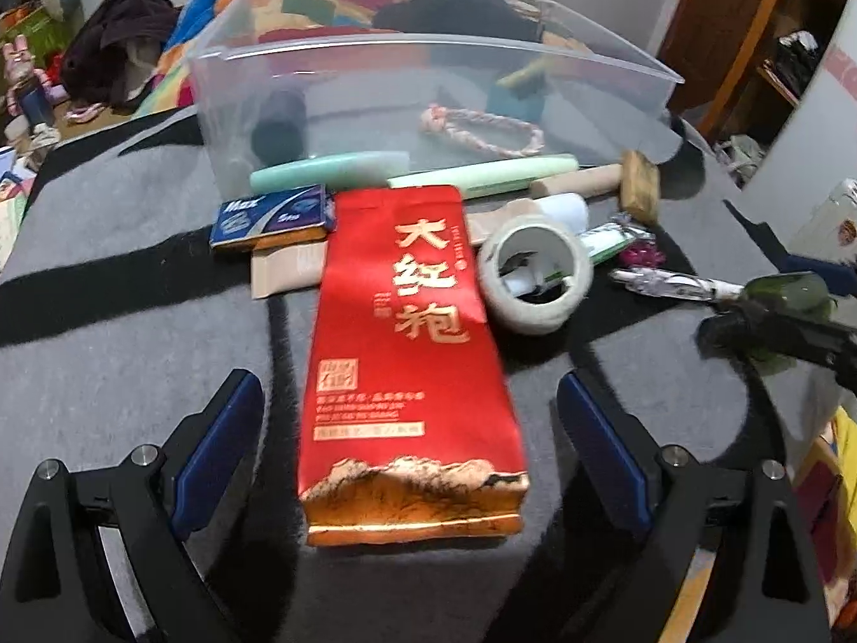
After turning this image 90 degrees to the left, is the blue box at pixel (274,219) in the top or bottom half?
1) top
2) bottom

2) bottom

Which side of the frame, right or left, is free of the blue box at pixel (274,219)?
1) left
2) right

2) right

